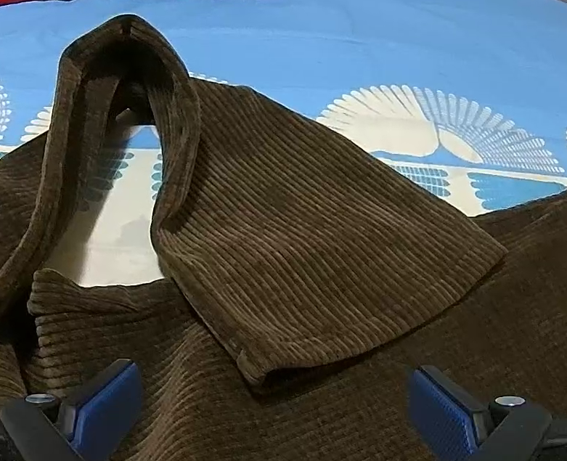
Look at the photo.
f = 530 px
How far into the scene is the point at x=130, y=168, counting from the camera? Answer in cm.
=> Around 49.3 cm
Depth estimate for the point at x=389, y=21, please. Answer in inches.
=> Around 31.6 in
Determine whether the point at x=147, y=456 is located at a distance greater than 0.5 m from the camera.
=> No
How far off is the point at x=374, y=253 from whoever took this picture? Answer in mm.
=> Around 407 mm
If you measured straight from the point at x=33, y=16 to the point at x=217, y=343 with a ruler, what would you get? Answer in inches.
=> Around 26.9 in
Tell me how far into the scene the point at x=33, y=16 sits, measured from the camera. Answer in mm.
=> Around 752 mm
